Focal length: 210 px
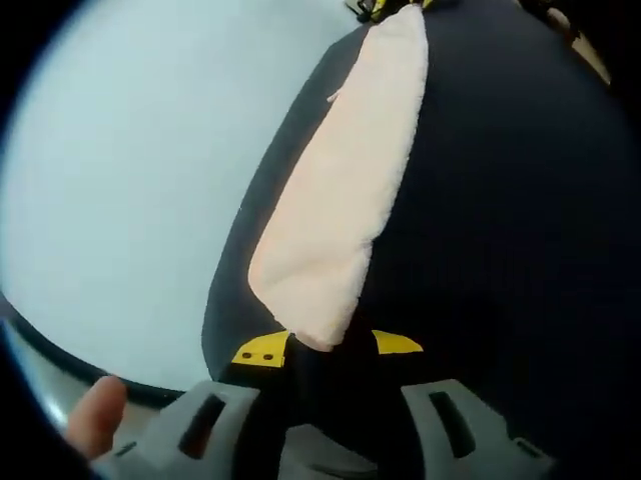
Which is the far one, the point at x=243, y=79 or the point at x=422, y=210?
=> the point at x=243, y=79
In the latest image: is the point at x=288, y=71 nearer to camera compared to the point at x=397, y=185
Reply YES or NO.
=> NO
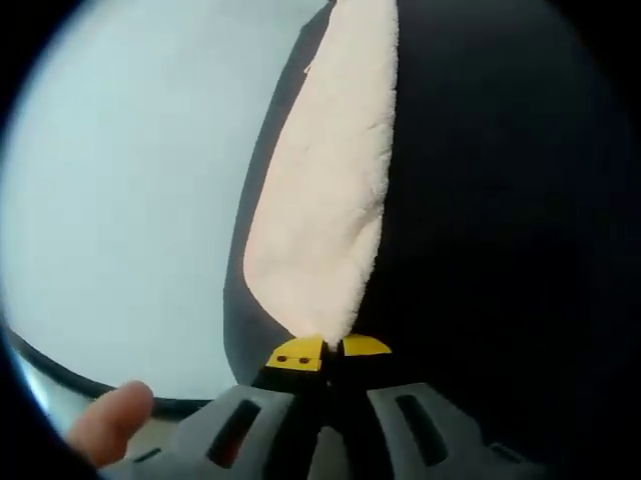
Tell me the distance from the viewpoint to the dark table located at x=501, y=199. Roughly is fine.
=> 6 centimeters
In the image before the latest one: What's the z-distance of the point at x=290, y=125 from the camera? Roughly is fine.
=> 43 centimeters
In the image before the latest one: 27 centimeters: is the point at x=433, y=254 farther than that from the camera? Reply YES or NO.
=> NO
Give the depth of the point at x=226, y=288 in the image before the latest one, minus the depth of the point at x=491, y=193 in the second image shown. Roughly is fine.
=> 29 centimeters
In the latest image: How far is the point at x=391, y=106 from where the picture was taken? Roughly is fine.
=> 11 centimeters
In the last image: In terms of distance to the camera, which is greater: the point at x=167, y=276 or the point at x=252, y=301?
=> the point at x=167, y=276
